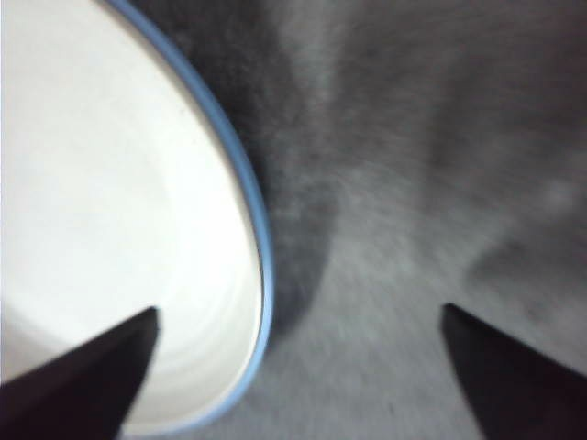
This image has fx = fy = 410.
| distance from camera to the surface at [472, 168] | 12.4 centimetres |
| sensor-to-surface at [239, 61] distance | 13.7 centimetres |
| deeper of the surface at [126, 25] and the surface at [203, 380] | the surface at [203, 380] |
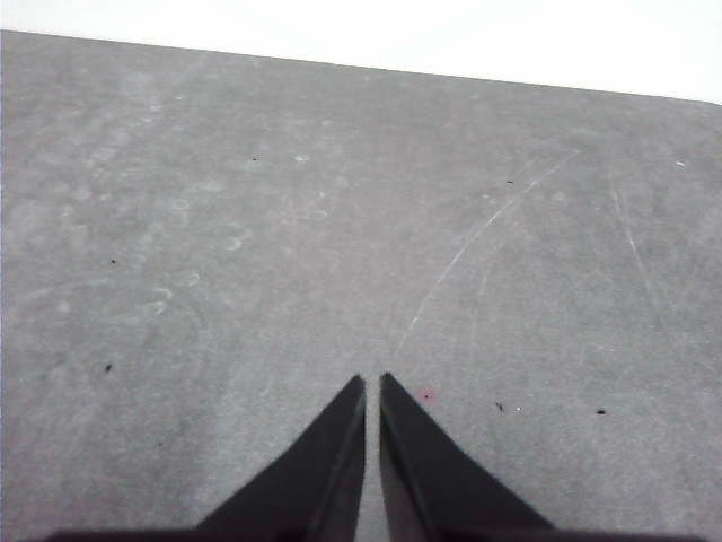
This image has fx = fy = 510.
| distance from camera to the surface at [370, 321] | 30.2 centimetres |
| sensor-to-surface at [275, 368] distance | 26.7 centimetres |
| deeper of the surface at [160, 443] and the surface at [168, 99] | the surface at [168, 99] |
